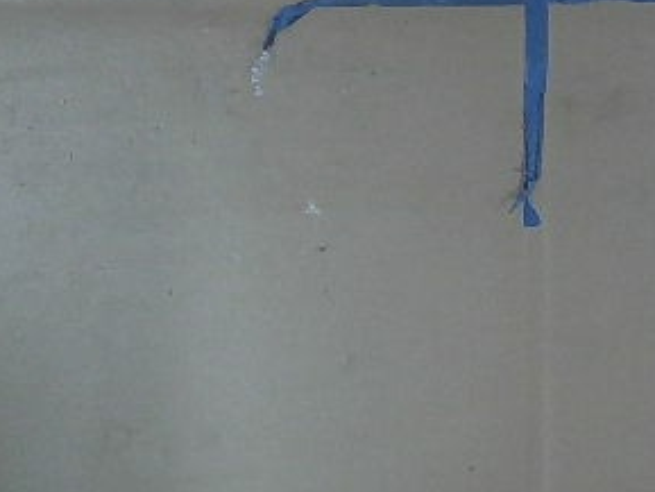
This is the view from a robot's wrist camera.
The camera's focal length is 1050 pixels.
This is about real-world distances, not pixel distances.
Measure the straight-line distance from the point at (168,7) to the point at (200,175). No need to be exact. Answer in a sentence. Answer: The segment joining the point at (168,7) and the point at (200,175) has a length of 7cm.
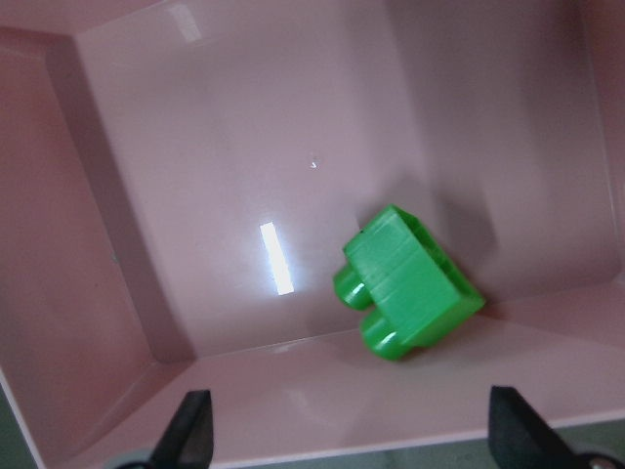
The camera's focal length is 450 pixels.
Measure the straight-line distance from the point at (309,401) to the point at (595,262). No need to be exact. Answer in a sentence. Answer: The segment joining the point at (309,401) and the point at (595,262) has a length of 18cm.
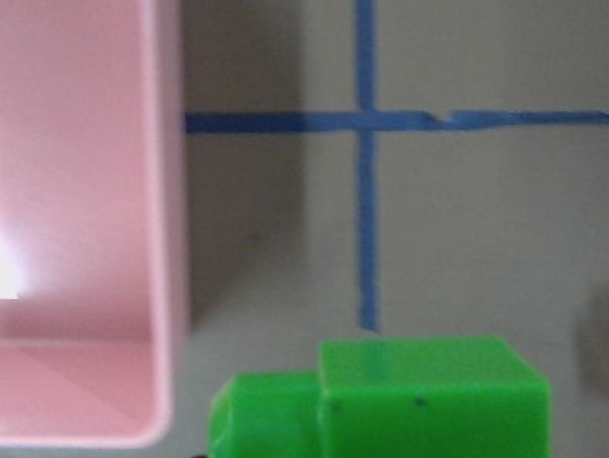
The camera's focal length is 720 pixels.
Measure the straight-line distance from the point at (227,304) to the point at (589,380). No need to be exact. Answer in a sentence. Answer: The segment joining the point at (227,304) and the point at (589,380) has a length of 19cm.
